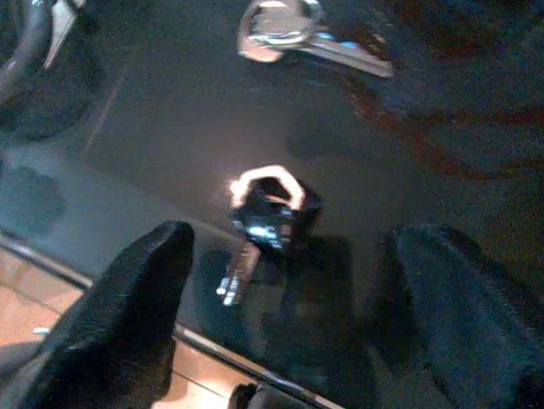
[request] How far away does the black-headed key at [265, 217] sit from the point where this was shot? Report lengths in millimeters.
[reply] The black-headed key at [265, 217] sits 97mm from the camera.
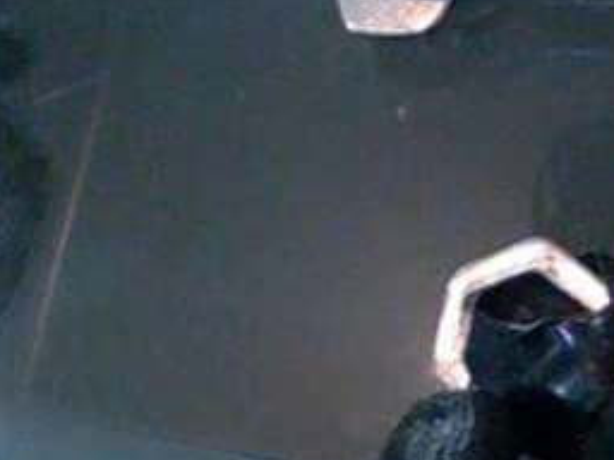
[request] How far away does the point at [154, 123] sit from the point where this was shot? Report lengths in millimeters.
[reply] The point at [154, 123] sits 153mm from the camera.
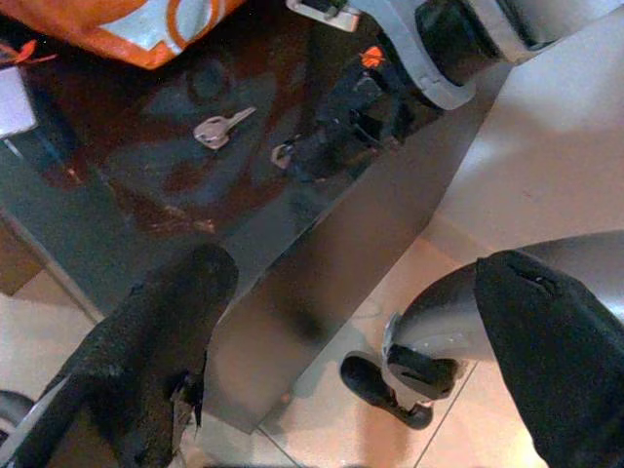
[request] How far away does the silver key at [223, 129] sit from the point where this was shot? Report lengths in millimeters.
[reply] The silver key at [223, 129] sits 307mm from the camera.
